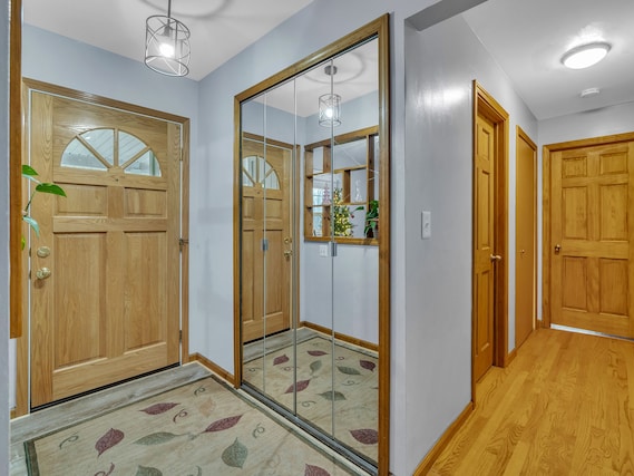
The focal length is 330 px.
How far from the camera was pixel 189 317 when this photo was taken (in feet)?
9.27

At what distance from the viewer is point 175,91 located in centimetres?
273

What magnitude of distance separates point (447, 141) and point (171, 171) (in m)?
2.12

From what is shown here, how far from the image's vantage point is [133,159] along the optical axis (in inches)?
99.2

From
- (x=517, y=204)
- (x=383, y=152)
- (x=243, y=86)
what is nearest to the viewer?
(x=383, y=152)

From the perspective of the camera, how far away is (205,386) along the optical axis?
8.00ft

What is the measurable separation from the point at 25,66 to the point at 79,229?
41.1 inches

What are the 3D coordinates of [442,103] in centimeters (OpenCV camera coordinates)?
(69, -74, 176)

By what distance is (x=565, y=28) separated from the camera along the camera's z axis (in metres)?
2.04

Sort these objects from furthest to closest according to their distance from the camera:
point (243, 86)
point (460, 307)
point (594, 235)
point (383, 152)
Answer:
point (594, 235) → point (243, 86) → point (460, 307) → point (383, 152)

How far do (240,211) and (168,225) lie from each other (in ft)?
2.40

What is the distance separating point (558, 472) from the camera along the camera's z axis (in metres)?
1.58

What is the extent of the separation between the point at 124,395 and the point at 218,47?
8.32 feet

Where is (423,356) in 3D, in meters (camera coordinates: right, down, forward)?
(0.53, 0.59, 1.60)

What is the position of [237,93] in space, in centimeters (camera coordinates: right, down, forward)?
(-58, -106, 242)

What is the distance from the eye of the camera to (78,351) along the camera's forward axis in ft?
7.63

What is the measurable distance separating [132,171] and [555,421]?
3.37m

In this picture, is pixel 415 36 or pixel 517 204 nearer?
pixel 415 36

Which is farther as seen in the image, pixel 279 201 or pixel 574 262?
pixel 574 262

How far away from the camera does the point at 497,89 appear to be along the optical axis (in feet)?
8.27

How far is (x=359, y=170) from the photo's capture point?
1667 mm

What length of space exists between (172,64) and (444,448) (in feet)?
10.4

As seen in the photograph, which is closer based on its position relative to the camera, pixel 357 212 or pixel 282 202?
pixel 357 212
